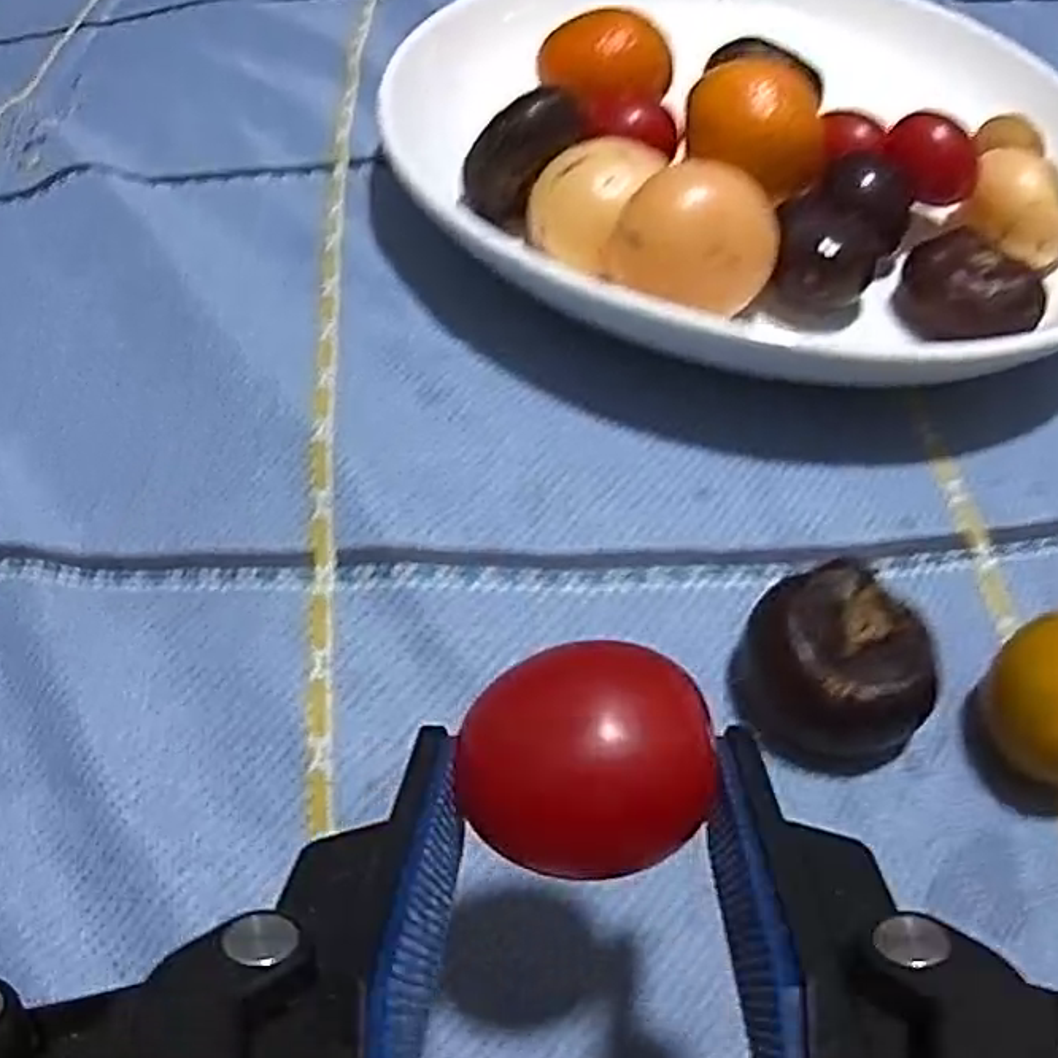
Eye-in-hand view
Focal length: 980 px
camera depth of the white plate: 36.0 cm
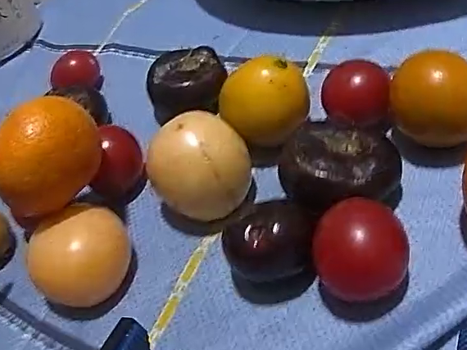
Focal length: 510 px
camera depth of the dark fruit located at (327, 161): 17.4 cm
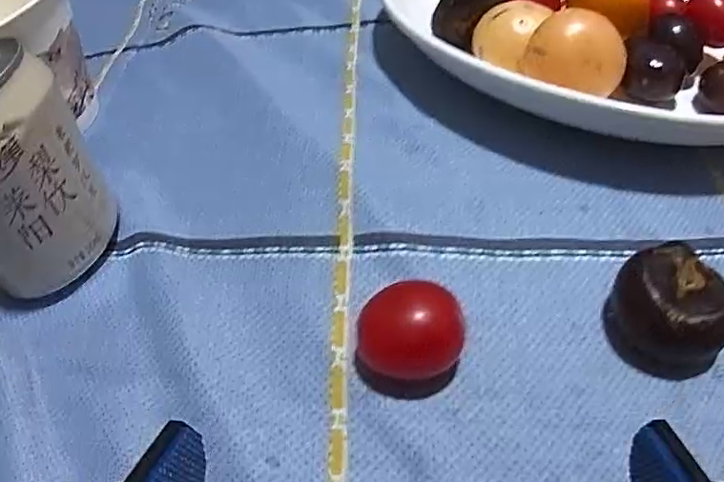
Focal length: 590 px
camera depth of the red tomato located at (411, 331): 16.3 cm
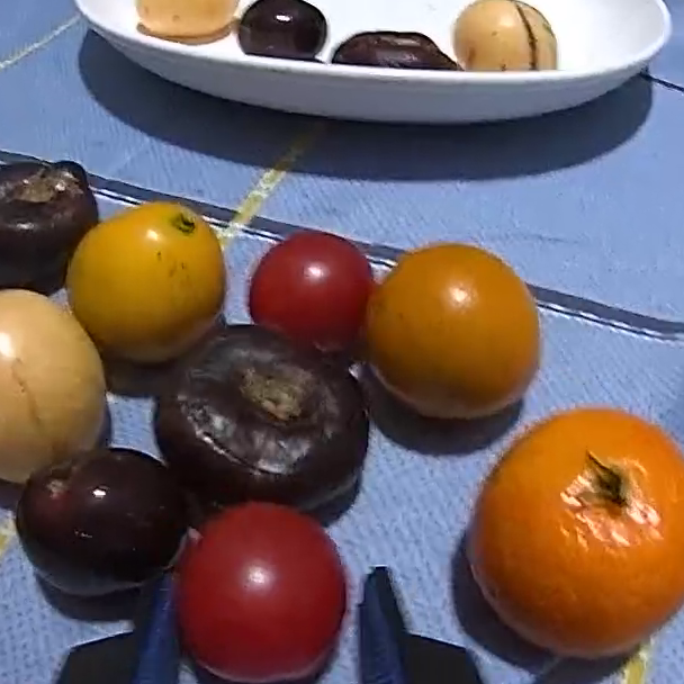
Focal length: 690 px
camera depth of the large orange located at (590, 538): 9.9 cm
